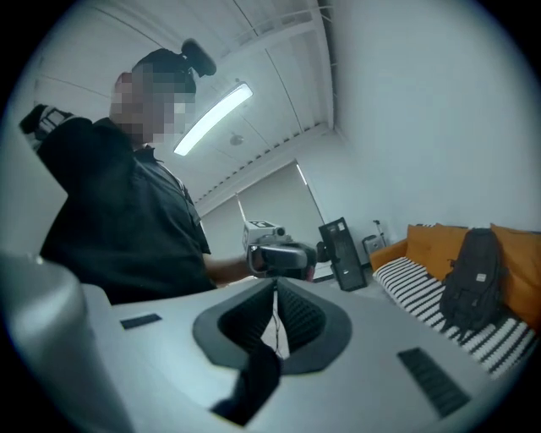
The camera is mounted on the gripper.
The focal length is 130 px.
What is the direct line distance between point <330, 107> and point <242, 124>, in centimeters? 143 cm
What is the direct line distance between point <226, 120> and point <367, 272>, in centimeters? 317 cm
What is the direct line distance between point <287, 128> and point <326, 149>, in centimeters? 83 cm
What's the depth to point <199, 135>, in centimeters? 134 cm
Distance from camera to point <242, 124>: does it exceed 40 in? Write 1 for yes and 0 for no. 1
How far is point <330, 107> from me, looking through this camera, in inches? 62 in
